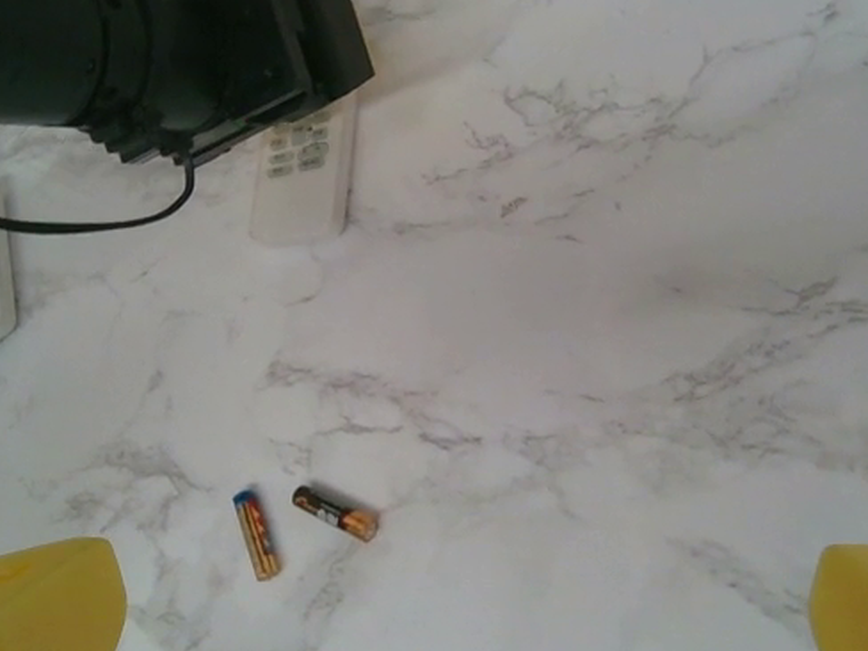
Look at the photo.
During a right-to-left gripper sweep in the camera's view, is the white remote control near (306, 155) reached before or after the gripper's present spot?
after
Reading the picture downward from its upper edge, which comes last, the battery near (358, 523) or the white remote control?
the battery
